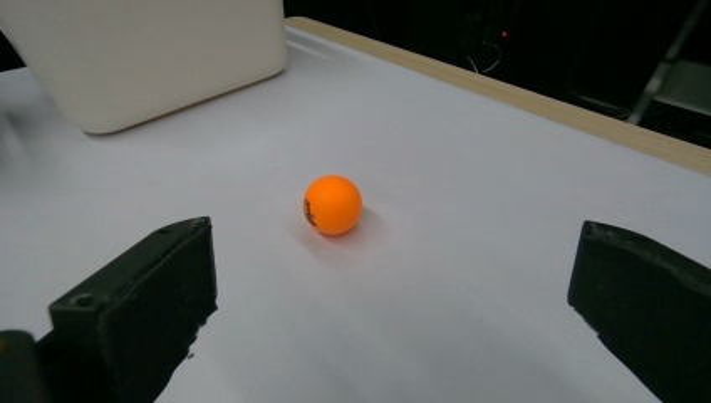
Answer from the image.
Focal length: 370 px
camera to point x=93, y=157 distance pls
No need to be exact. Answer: 33 cm
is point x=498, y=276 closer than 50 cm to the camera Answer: yes
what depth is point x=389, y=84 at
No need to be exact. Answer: 43 cm
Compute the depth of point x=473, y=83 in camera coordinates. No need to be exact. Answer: 48 cm
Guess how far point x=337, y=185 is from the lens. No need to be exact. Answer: 24 cm
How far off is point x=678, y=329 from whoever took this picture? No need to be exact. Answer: 6 cm
